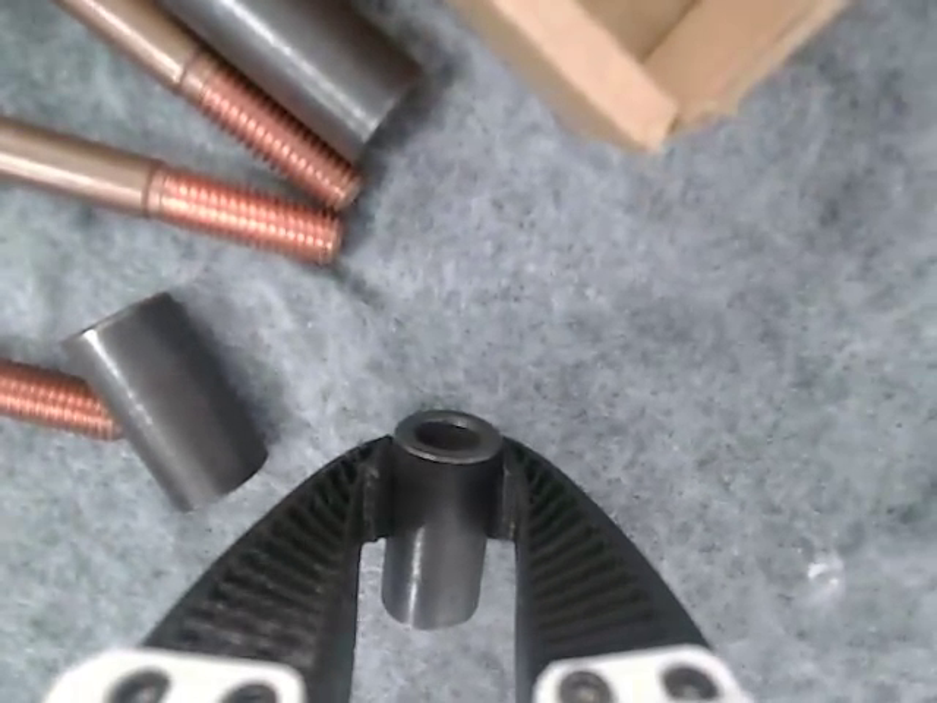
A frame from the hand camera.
Q: What's the grasp width for the sleeve? Tell me briefly.
A: Somewhere near 2 centimeters.
Q: Please, the length of the sleeve? Tell me briefly.
A: About 4 centimeters, I think.
